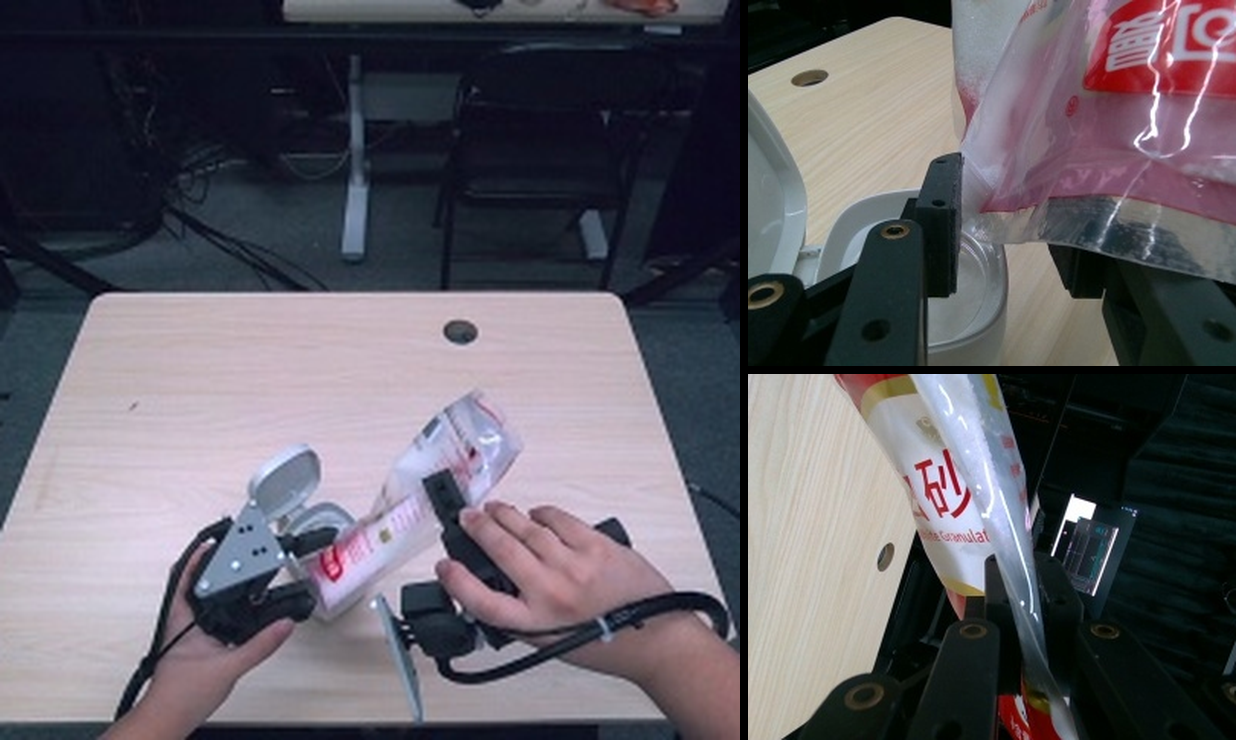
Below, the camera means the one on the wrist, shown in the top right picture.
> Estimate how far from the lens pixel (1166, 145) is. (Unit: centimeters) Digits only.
6.6
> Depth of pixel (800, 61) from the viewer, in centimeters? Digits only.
48.4
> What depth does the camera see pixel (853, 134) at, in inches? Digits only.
14.0
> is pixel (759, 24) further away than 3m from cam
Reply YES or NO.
NO
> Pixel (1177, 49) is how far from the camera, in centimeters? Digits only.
6.6
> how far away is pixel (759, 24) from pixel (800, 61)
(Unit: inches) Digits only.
37.1
